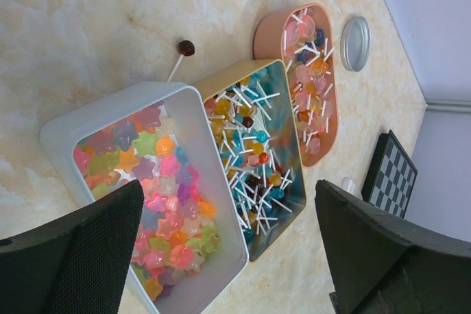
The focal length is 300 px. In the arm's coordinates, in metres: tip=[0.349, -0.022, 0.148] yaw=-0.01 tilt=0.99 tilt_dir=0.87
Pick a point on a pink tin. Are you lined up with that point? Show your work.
Pink tin: pixel (269, 33)
Going straight down, the gripper lands at: (124, 155)
Offset right in the image ≈ 0.153 m
Offset up in the image ≈ 0.111 m
Image right, in the arm's axes = (cos(yaw), sin(yaw)) = (cos(-0.01), sin(-0.01)) = (1.000, -0.010)
Image up, in the arm's axes = (-sin(yaw), cos(yaw)) = (0.010, 1.000)
Move = offset right · image right + offset up · image up = 0.153 · (1.000, -0.010) + 0.111 · (0.010, 1.000) = (0.154, 0.109) m
New position = tip + move = (0.349, -0.022) + (0.154, 0.109) = (0.503, 0.087) m
Length of the move = √(0.154² + 0.109²) = 0.189 m
Lined up (within 0.02 m)? 0.189 ≥ 0.02, so no
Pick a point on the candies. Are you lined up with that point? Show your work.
Candies: pixel (153, 198)
Going straight down, the gripper lands at: (124, 155)
Offset right in the image ≈ 0.027 m
Offset up in the image ≈ -0.044 m
Image right, in the arm's axes = (cos(yaw), sin(yaw)) = (cos(-0.01), sin(-0.01)) = (1.000, -0.010)
Image up, in the arm's axes = (-sin(yaw), cos(yaw)) = (0.010, 1.000)
Move = offset right · image right + offset up · image up = 0.027 · (1.000, -0.010) + (-0.044) · (0.010, 1.000) = (0.027, -0.044) m
New position = tip + move = (0.349, -0.022) + (0.027, -0.044) = (0.376, -0.066) m
Length of the move = √(0.027² + (-0.044)²) = 0.052 m
Lined up (within 0.02 m)? 0.052 ≥ 0.02, so no
